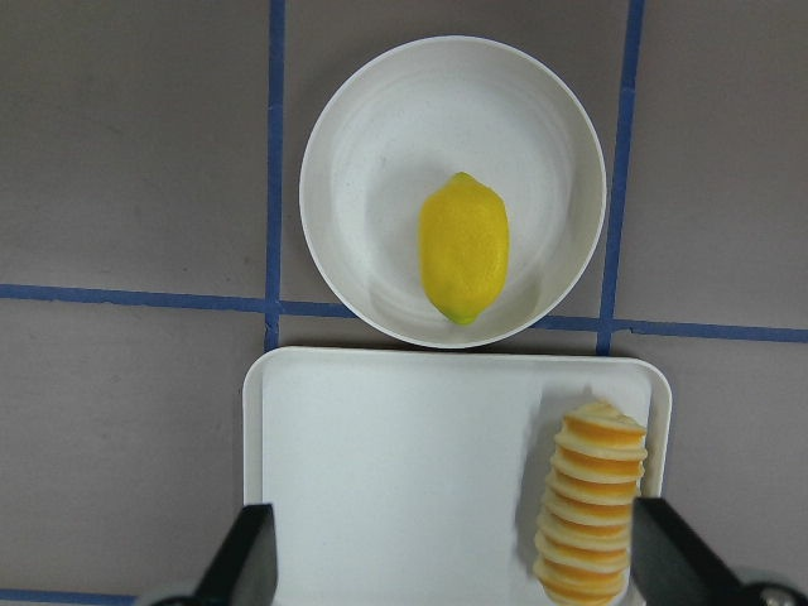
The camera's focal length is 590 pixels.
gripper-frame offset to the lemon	Right: 23 mm, up: 70 mm and forward: 202 mm
